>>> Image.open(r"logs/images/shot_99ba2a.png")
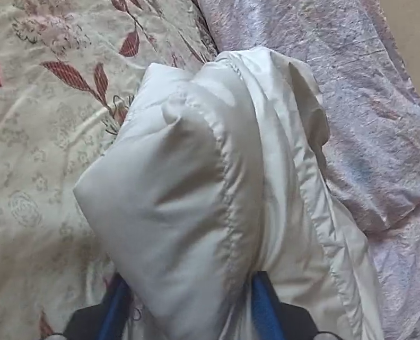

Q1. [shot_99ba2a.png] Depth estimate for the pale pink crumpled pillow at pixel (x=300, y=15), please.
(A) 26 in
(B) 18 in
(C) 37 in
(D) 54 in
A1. (B) 18 in

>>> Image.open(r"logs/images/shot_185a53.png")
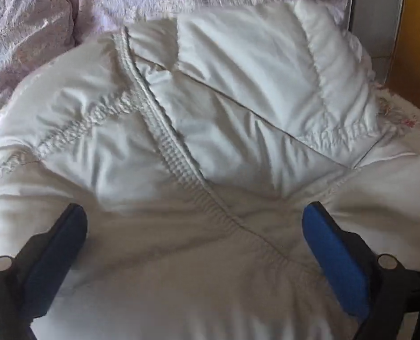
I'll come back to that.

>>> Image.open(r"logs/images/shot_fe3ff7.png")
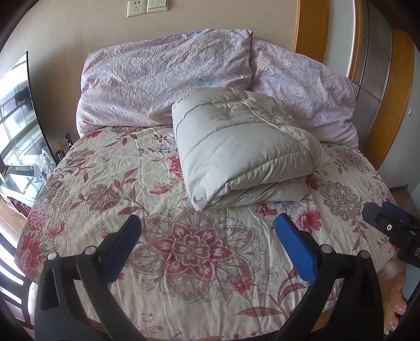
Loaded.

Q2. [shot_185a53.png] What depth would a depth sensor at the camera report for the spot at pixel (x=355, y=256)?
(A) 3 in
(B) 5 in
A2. (A) 3 in

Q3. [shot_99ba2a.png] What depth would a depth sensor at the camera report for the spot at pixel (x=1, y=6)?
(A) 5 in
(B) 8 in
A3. (A) 5 in

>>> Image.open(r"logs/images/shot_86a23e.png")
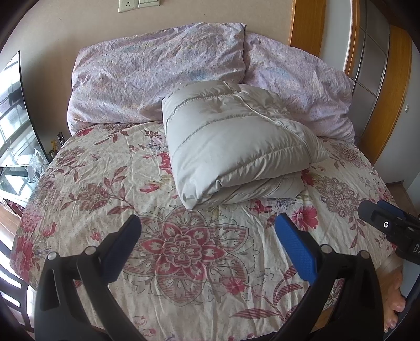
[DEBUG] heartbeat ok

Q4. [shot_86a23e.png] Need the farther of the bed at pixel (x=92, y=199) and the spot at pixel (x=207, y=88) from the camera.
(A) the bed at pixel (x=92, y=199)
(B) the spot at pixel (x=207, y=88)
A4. (B) the spot at pixel (x=207, y=88)

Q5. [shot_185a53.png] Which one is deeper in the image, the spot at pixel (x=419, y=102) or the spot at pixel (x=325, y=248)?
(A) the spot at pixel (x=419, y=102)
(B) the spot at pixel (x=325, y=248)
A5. (A) the spot at pixel (x=419, y=102)

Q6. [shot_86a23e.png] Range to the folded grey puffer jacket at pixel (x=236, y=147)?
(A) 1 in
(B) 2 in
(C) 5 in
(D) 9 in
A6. (D) 9 in

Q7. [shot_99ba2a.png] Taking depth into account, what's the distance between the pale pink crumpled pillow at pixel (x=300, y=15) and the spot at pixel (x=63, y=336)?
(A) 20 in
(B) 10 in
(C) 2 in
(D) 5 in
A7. (A) 20 in

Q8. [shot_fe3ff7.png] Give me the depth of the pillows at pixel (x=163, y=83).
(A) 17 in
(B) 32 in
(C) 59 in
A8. (A) 17 in

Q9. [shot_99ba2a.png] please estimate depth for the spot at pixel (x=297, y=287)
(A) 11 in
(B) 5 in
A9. (B) 5 in

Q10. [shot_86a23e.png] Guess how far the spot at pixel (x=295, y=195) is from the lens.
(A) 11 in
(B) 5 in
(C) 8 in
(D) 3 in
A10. (A) 11 in

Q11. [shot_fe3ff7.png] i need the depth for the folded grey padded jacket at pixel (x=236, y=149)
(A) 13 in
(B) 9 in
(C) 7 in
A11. (B) 9 in

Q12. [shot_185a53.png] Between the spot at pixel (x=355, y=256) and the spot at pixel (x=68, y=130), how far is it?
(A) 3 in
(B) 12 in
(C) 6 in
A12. (C) 6 in

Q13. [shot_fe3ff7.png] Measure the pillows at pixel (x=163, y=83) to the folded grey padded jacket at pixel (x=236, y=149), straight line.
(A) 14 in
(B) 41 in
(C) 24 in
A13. (A) 14 in

